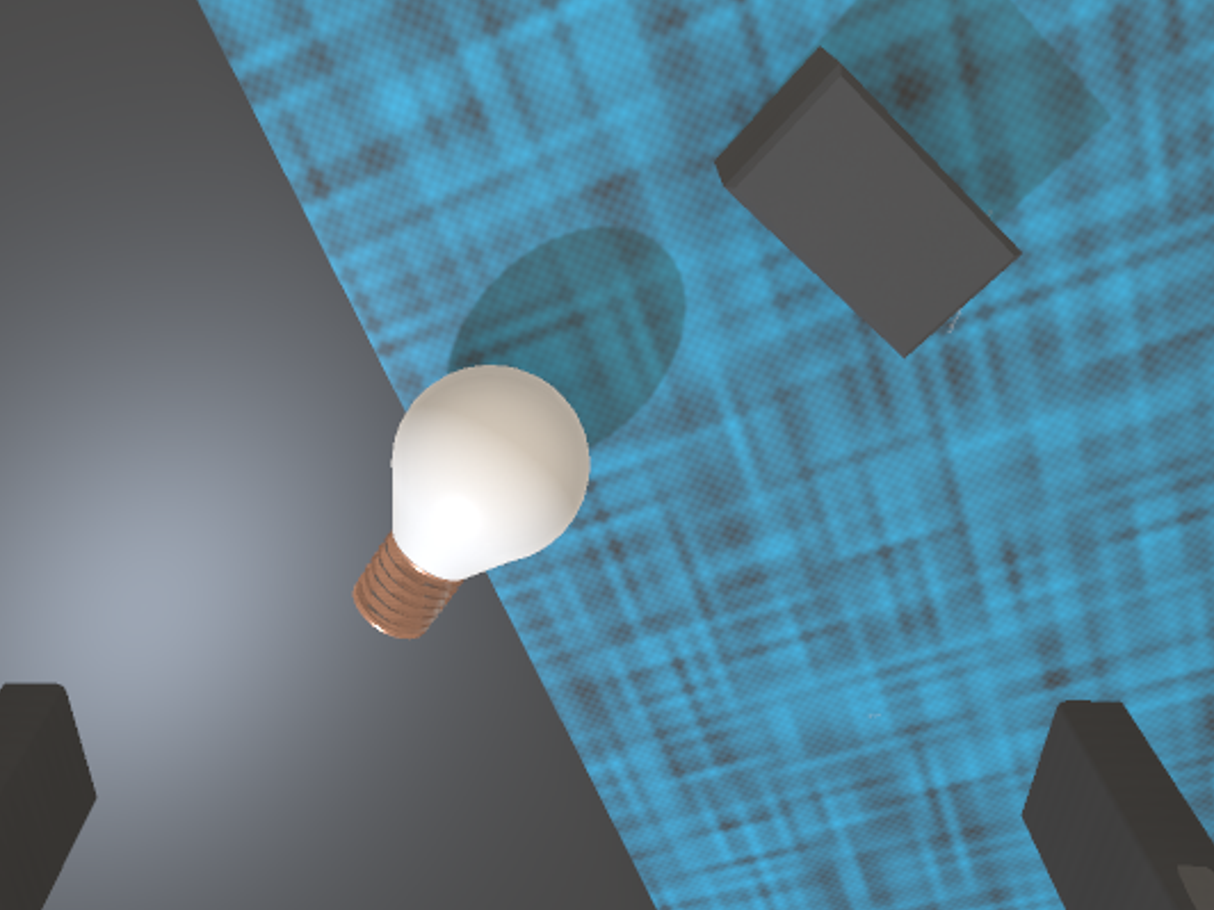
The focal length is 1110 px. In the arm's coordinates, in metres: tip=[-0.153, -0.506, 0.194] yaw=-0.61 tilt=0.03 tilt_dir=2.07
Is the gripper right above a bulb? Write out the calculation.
Bulb: at (471, 491)
Where the gripper would land: (575, 360)
Gap right in the image: about -0.017 m
Gap up in the image: about -0.009 m
Image right, in the arm's axes = (cos(yaw), sin(yaw)) = (cos(-0.61), sin(-0.61)) = (0.820, -0.573)
Image up, in the arm's axes = (-sin(yaw), cos(yaw)) = (0.573, 0.820)
Move = gap right * image right + gap up * image up = -0.017 * (0.820, -0.573) + (-0.009) * (0.573, 0.820) = (-0.019, 0.002) m
Target = tip + move = (-0.153, -0.506) + (-0.019, 0.002) = (-0.172, -0.504) m
Distance to move = sqrt((-0.019)^2 + 0.002^2) = 0.019 m
Lined up (within 0.02 m)? 0.019 < 0.02, so yes
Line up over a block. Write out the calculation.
Block: at (863, 204)
Where the gripper would land: (575, 360)
Gap right in the image: about 0.043 m
Gap up in the image: about 0.034 m
Image right, in the arm's axes = (cos(yaw), sin(yaw)) = (cos(-0.61), sin(-0.61)) = (0.820, -0.573)
Image up, in the arm's axes = (-sin(yaw), cos(yaw)) = (0.573, 0.820)
Move = gap right * image right + gap up * image up = 0.043 * (0.820, -0.573) + 0.034 * (0.573, 0.820) = (0.055, 0.003) m
Target = tip + move = (-0.153, -0.506) + (0.055, 0.003) = (-0.098, -0.503) m
Distance to move = sqrt(0.055^2 + 0.003^2) = 0.055 m
Lined up before moving (within 0.02 m)? 0.055 >= 0.02, so no
